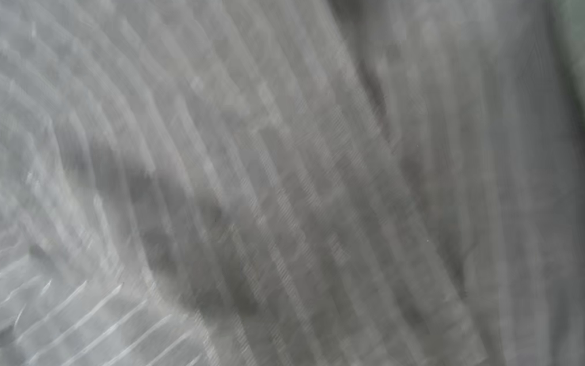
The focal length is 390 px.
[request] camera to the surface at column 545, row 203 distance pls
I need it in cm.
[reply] 14.2
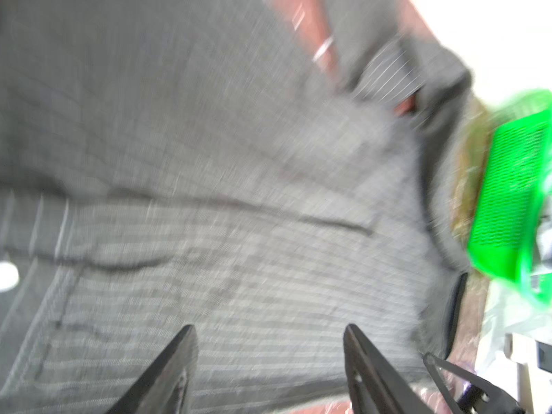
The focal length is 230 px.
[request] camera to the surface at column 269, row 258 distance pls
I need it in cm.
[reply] 22.3
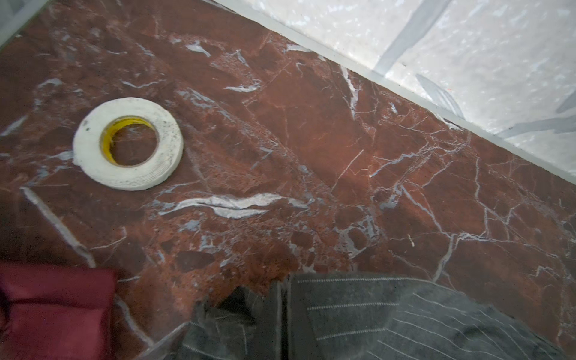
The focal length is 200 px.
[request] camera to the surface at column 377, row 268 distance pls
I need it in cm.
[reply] 18.9
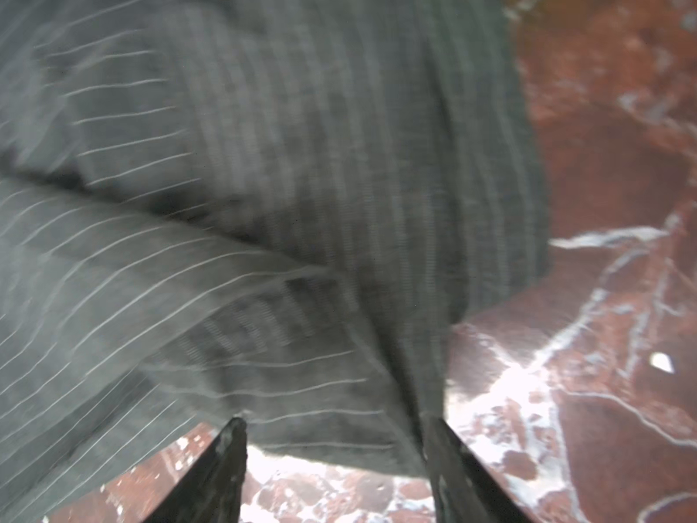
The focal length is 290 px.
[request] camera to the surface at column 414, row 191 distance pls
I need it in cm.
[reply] 12.2
